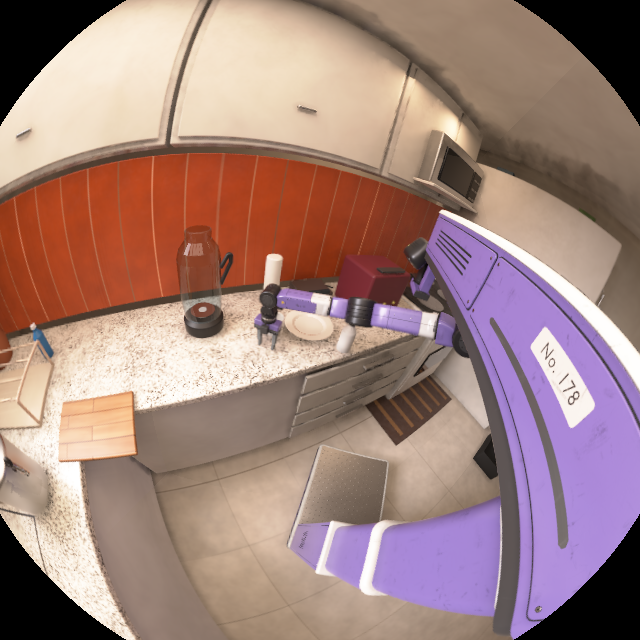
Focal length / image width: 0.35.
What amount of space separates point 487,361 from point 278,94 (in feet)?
3.769

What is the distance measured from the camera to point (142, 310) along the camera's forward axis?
966 millimetres

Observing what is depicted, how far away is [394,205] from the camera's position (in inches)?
55.57

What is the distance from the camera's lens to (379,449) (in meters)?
1.568

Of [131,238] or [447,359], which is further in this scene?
[447,359]

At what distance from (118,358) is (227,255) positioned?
2.250 feet

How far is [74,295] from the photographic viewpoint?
2.157 ft

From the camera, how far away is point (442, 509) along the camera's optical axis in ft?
3.759

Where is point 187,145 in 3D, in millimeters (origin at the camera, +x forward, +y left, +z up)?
(660, 584, 770)

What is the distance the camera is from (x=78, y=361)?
0.596m

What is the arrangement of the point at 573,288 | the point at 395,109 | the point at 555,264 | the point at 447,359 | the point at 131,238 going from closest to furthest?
1. the point at 573,288
2. the point at 131,238
3. the point at 395,109
4. the point at 555,264
5. the point at 447,359

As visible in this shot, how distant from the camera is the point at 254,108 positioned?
0.615 meters

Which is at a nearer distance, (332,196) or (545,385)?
(545,385)

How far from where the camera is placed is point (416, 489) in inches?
51.14

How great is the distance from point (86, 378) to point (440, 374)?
9.781ft

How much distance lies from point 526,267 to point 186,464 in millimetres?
1726

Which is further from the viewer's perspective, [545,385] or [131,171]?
[131,171]

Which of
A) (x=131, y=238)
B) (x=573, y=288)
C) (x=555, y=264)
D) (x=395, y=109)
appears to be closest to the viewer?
(x=573, y=288)

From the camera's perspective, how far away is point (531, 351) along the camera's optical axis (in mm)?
132

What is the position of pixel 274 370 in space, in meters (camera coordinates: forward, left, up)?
(0.904, 0.188, -0.209)

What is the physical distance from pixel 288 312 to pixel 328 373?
404 mm

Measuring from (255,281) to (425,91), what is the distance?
1702mm

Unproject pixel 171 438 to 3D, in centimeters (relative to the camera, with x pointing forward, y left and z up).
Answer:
(83.1, 72.8, -58.1)
